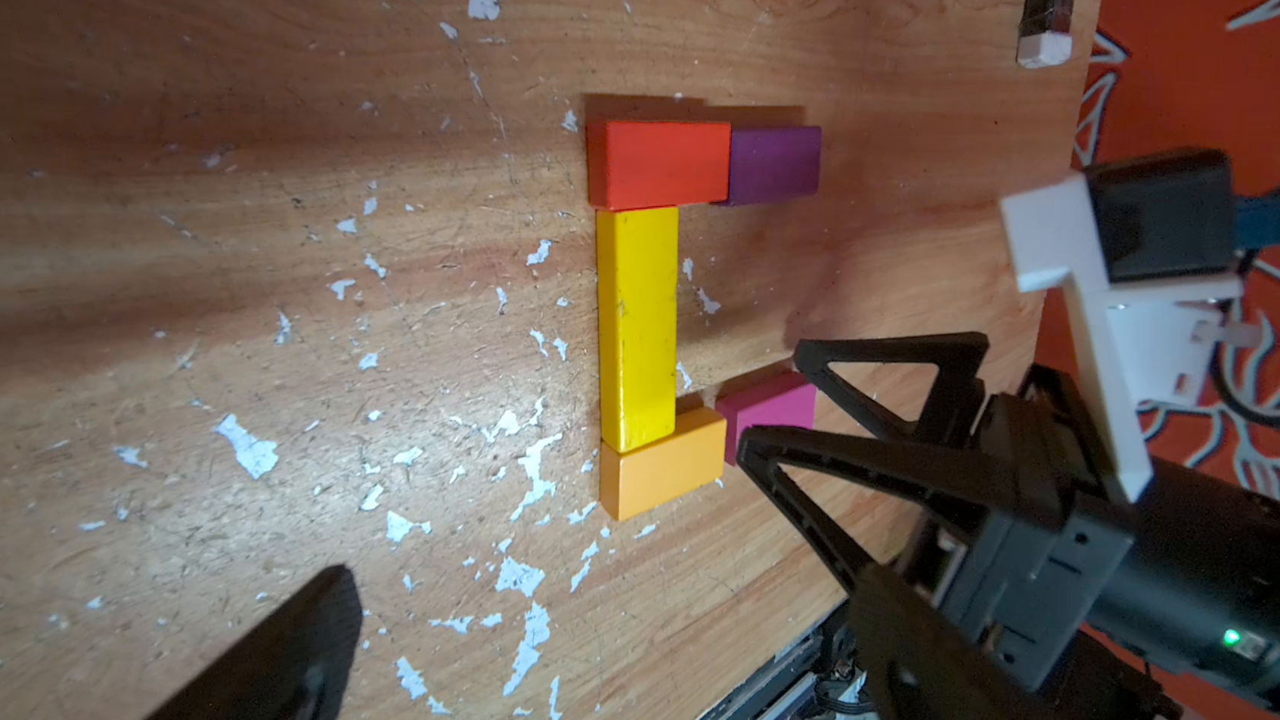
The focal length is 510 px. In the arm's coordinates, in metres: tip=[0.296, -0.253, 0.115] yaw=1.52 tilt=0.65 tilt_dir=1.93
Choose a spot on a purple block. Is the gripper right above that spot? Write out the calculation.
Purple block: at (773, 155)
Where the gripper would land: (439, 409)
Offset right in the image ≈ 0.143 m
Offset up in the image ≈ 0.079 m
Image right, in the arm's axes = (cos(yaw), sin(yaw)) = (cos(1.52), sin(1.52)) = (0.051, 0.999)
Image up, in the arm's axes = (-sin(yaw), cos(yaw)) = (-0.999, 0.051)
Move = offset right × image right + offset up × image up = 0.143 × (0.051, 0.999) + 0.079 × (-0.999, 0.051) = (-0.072, 0.147) m
Target = tip + move = (0.296, -0.253) + (-0.072, 0.147) = (0.224, -0.106) m
Length of the move = √((-0.072)² + 0.147²) = 0.164 m
Lined up (within 0.02 m)? 0.164 ≥ 0.02, so no
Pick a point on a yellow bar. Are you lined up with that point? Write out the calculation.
Yellow bar: at (632, 234)
Where the gripper would land: (439, 409)
Offset right in the image ≈ 0.070 m
Offset up in the image ≈ 0.053 m
Image right, in the arm's axes = (cos(yaw), sin(yaw)) = (cos(1.52), sin(1.52)) = (0.051, 0.999)
Image up, in the arm's axes = (-sin(yaw), cos(yaw)) = (-0.999, 0.051)
Move = offset right × image right + offset up × image up = 0.070 × (0.051, 0.999) + 0.053 × (-0.999, 0.051) = (-0.049, 0.073) m
Target = tip + move = (0.296, -0.253) + (-0.049, 0.073) = (0.247, -0.180) m
Length of the move = √((-0.049)² + 0.073²) = 0.088 m
Lined up (within 0.02 m)? 0.088 ≥ 0.02, so no
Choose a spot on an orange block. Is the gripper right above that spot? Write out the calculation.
Orange block: at (658, 164)
Where the gripper would land: (439, 409)
Offset right in the image ≈ 0.080 m
Offset up in the image ≈ 0.075 m
Image right, in the arm's axes = (cos(yaw), sin(yaw)) = (cos(1.52), sin(1.52)) = (0.051, 0.999)
Image up, in the arm's axes = (-sin(yaw), cos(yaw)) = (-0.999, 0.051)
Move = offset right × image right + offset up × image up = 0.080 × (0.051, 0.999) + 0.075 × (-0.999, 0.051) = (-0.071, 0.084) m
Target = tip + move = (0.296, -0.253) + (-0.071, 0.084) = (0.225, -0.169) m
Length of the move = √((-0.071)² + 0.084²) = 0.110 m
Lined up (within 0.02 m)? 0.110 ≥ 0.02, so no
